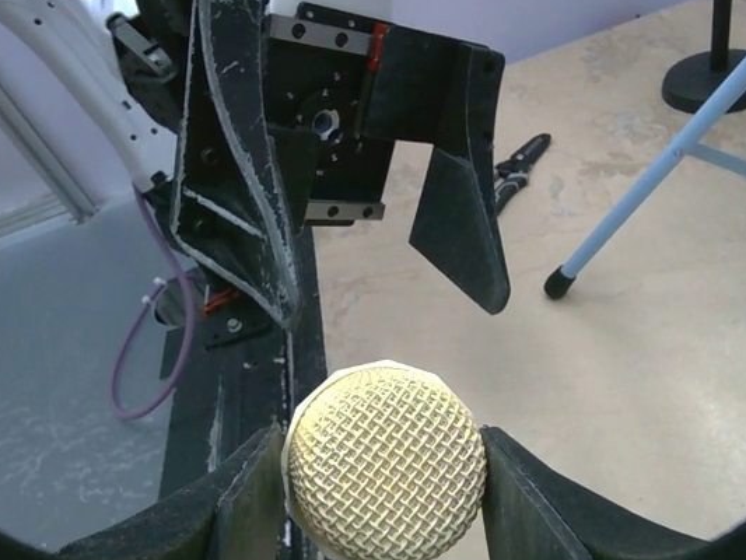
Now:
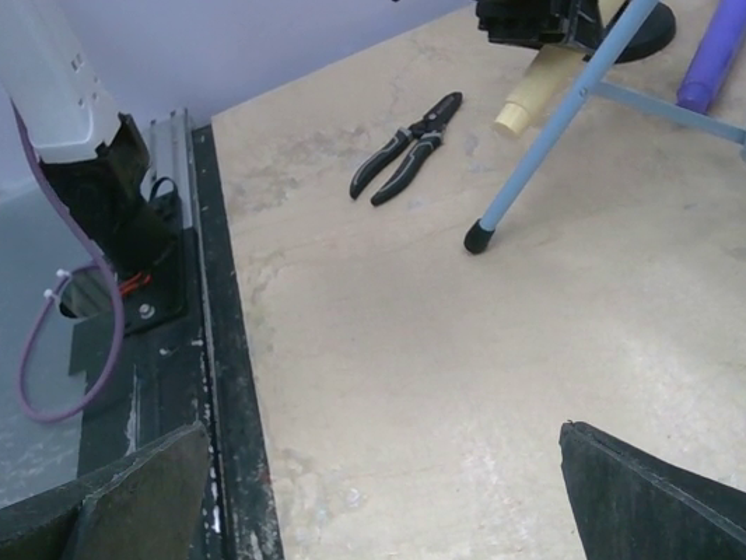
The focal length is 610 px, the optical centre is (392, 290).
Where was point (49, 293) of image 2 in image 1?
[146, 299]
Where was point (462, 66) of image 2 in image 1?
[552, 107]
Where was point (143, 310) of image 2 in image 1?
[231, 323]
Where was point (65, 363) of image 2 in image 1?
[157, 367]
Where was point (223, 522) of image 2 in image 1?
[293, 536]
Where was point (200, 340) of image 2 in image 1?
[282, 358]
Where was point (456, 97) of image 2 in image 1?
[545, 138]
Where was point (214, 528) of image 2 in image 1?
[285, 541]
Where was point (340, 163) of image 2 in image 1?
hidden
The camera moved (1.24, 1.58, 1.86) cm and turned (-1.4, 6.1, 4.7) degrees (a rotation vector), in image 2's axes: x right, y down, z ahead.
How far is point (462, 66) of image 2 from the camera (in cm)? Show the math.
Match in image 1: (552, 107)
Lens distortion: small
With the camera's turn undone = (552, 107) rotated by (1.4, -6.1, -4.7) degrees = (469, 85)
Parallax in y = 85 − 66 = 19 px
Pixels from centre = 85 − 290 = -205 px
Depth = (focal length × move down − pixels from centre × move ahead) ÷ parallax = (610 × 1.58 − (-205) × 1.86) ÷ 19 = (963.8 − (-381.3)) ÷ 19 = 1345.1 ÷ 19 = 70.8 cm
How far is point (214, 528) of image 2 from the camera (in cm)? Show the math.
Match in image 1: (285, 541)
Lens distortion: small
With the camera's turn undone = (285, 541) rotated by (1.4, -6.1, -4.7) degrees = (239, 540)
Parallax in x = 239 − 214 = 25 px
Pixels from centre = 239 − 392 = -153 px
Depth = (focal length × move right − pixels from centre × move ahead) ÷ parallax = (610 × 1.24 − (-153) × 1.86) ÷ 25 = (756.4 − (-284.58)) ÷ 25 = 1040.98 ÷ 25 = 41.6 cm
